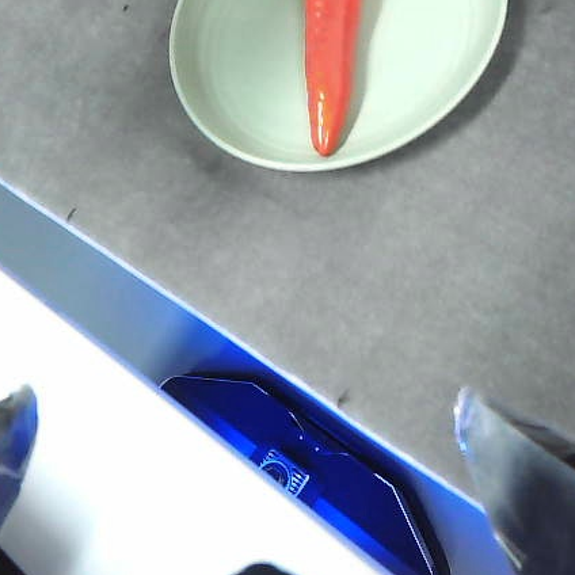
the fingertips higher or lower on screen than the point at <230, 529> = higher
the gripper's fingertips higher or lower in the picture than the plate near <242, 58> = lower
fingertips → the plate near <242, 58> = 12in
